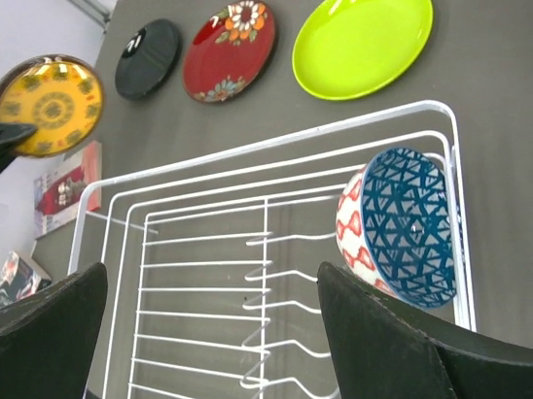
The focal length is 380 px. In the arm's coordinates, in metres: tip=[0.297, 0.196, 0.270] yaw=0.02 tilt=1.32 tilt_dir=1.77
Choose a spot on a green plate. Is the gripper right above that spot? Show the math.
Green plate: at (368, 33)
Spot straight below the gripper: (378, 328)
Error right in the image ≈ 0.042 m, ignoring height (the point only appears left of the landing spot because of the viewpoint)
Error up in the image ≈ 0.312 m
Image right, in the arm's axes = (cos(yaw), sin(yaw)) = (cos(0.02), sin(0.02)) = (1.000, 0.020)
Image up, in the arm's axes = (-sin(yaw), cos(yaw)) = (-0.020, 1.000)
Move = error right × image right + error up × image up = 0.042 × (1.000, 0.020) + 0.312 × (-0.020, 1.000) = (0.036, 0.313) m
New position = tip + move = (0.297, 0.196) + (0.036, 0.313) = (0.333, 0.509) m
Length of the move = √(0.036² + 0.313²) = 0.315 m
Lined up (within 0.02 m)? 0.315 ≥ 0.02, so no
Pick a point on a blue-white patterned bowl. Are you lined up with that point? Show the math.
Blue-white patterned bowl: at (393, 224)
Spot straight below the gripper: (378, 328)
Error right in the image ≈ 0.036 m
Error up in the image ≈ 0.078 m
Image right, in the arm's axes = (cos(yaw), sin(yaw)) = (cos(0.02), sin(0.02)) = (1.000, 0.020)
Image up, in the arm's axes = (-sin(yaw), cos(yaw)) = (-0.020, 1.000)
Move = error right × image right + error up × image up = 0.036 × (1.000, 0.020) + 0.078 × (-0.020, 1.000) = (0.034, 0.079) m
New position = tip + move = (0.297, 0.196) + (0.034, 0.079) = (0.331, 0.275) m
Length of the move = √(0.034² + 0.079²) = 0.086 m
Lined up (within 0.02 m)? 0.086 ≥ 0.02, so no
